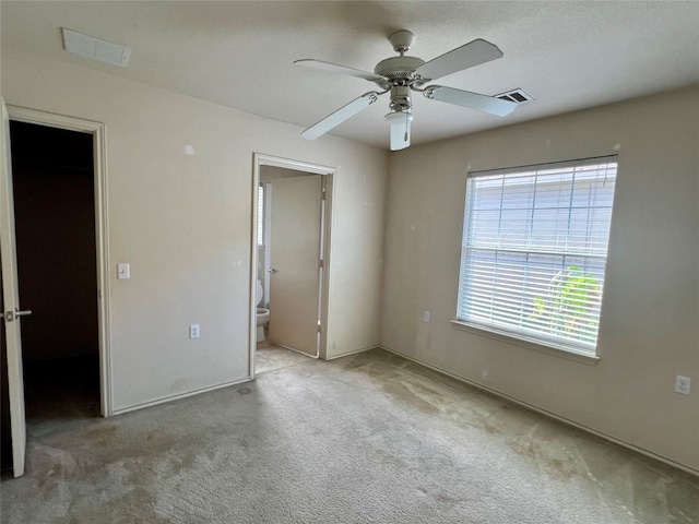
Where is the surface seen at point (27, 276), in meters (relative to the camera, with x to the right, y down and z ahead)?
(-3.14, 0.14, 3.36)

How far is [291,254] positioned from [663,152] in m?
3.37

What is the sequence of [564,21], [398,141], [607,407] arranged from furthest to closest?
1. [607,407]
2. [398,141]
3. [564,21]

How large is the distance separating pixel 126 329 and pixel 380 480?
2041 mm

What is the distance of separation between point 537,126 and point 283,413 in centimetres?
306

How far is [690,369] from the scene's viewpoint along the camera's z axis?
2143 mm

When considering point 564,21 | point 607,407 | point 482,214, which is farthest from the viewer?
point 482,214

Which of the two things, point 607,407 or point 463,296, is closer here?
point 607,407

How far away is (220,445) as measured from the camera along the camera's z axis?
221 centimetres

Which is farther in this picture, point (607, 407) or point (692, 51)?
point (607, 407)

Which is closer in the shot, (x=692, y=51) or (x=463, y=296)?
(x=692, y=51)

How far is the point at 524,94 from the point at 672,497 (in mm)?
2565

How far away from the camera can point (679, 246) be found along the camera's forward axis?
85.6 inches

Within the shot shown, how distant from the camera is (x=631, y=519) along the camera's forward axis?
1763 mm

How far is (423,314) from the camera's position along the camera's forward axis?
12.2 feet

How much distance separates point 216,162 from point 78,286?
7.29ft

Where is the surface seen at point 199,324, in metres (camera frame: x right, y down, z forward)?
(-1.25, 0.52, 2.86)

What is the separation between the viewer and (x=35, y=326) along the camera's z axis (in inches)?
135

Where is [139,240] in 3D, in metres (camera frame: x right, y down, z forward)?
(-1.54, -0.16, 2.52)

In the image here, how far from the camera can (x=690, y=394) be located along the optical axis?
214cm

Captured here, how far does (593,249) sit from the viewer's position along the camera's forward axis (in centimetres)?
254

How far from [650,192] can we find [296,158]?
2.74 metres

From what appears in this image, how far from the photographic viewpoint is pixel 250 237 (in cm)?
308
